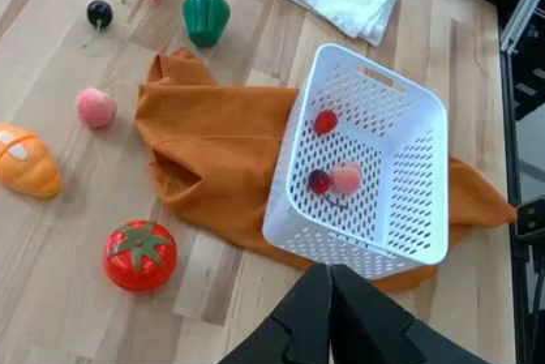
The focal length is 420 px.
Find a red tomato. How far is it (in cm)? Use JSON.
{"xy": [140, 249], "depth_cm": 30.8}
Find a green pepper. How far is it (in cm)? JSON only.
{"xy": [206, 11], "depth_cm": 43.2}
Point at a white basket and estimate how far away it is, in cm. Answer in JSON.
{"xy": [403, 124], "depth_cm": 46.3}
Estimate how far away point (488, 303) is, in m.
0.469
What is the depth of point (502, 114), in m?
0.613
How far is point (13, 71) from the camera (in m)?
0.372
